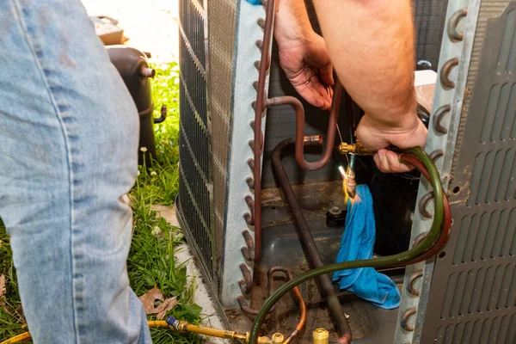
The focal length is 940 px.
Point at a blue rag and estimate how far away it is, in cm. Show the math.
Pixel: (364, 250)
Opposite edges: (357, 185), (373, 304)
Size in pixels = sqrt((373 - 357)^2 + (304 - 185)^2) = 120 px
Real size ≈ 28.4 cm
Depth = focal length * real size / size in pixels = 940 * 28.4 / 120 = 222.5 cm
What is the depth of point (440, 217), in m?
1.655
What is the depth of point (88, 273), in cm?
153.7
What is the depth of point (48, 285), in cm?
153.4
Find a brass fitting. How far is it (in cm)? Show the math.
Pixel: (353, 149)
Opposite edges: (338, 147), (373, 153)
Size in pixels = sqrt((373 - 338)^2 + (153 - 147)^2) = 36 px
Real size ≈ 7.2 cm
Depth = focal length * real size / size in pixels = 940 * 7.2 / 36 = 188.0 cm
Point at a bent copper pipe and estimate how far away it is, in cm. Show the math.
Pixel: (301, 127)
Opposite edges: (297, 98), (317, 168)
Size in pixels = sqrt((317 - 297)^2 + (168 - 98)^2) = 73 px
Real size ≈ 15.3 cm
Depth = focal length * real size / size in pixels = 940 * 15.3 / 73 = 197.0 cm
